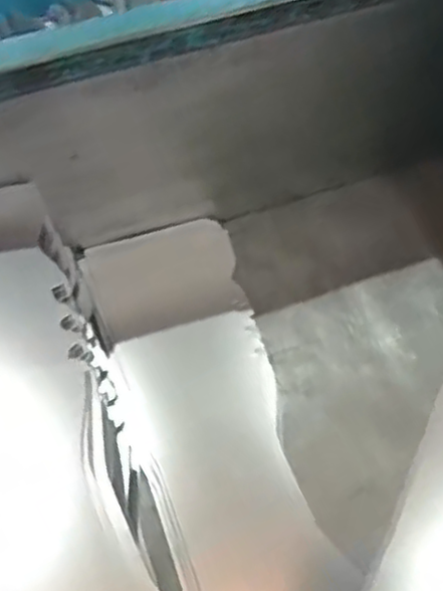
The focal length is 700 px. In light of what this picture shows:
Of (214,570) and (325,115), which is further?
(325,115)

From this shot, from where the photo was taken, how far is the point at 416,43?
102.7 centimetres

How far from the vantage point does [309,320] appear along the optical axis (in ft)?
3.298

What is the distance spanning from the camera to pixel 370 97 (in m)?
1.114

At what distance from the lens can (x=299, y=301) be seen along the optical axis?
3.395 feet

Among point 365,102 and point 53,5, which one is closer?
point 365,102

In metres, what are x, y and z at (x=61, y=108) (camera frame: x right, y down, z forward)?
(-0.192, -0.222, 0.889)

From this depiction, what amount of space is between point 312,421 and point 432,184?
469 mm

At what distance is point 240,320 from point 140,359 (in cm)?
15.4

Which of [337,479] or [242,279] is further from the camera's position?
[242,279]

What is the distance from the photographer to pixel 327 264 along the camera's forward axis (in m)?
1.042

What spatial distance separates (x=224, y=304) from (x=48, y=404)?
33.5cm

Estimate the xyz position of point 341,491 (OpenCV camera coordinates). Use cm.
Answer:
(15.3, 25.1, 86.5)

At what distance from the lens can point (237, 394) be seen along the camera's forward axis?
37.25 inches

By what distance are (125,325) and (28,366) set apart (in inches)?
8.87

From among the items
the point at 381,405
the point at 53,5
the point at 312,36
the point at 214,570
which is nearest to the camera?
the point at 214,570

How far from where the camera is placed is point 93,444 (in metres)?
0.739

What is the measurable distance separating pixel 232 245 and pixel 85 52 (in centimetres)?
37.6

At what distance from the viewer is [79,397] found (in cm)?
75.5

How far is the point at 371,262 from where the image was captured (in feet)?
3.410

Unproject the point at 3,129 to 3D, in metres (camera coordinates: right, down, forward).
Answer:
(-0.255, -0.192, 0.867)

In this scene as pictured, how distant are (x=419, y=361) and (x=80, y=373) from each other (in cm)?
48.5

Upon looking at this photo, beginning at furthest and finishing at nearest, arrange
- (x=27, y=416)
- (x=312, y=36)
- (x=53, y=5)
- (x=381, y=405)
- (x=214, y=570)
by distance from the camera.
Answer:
(x=53, y=5) > (x=312, y=36) > (x=381, y=405) > (x=214, y=570) > (x=27, y=416)
